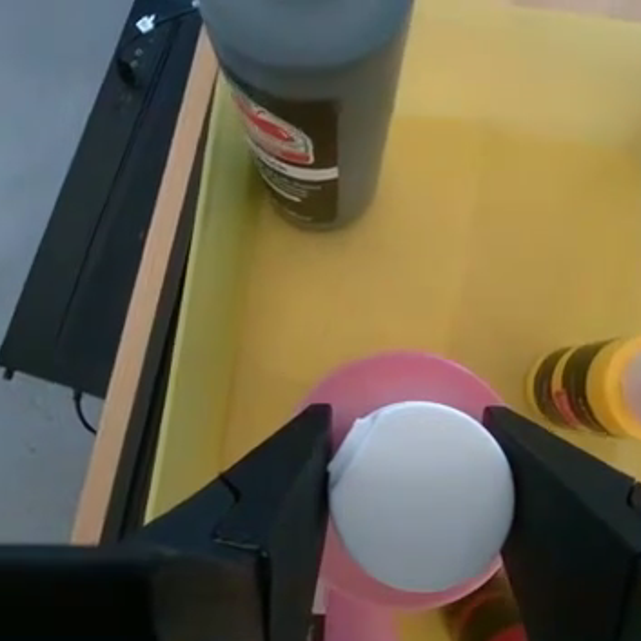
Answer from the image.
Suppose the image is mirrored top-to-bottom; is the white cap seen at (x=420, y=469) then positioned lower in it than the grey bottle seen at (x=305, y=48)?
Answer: no
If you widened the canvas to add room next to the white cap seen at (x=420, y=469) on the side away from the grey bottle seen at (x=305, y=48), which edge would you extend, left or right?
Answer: right
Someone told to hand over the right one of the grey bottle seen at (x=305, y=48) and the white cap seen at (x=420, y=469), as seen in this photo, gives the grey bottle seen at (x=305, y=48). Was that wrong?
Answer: yes
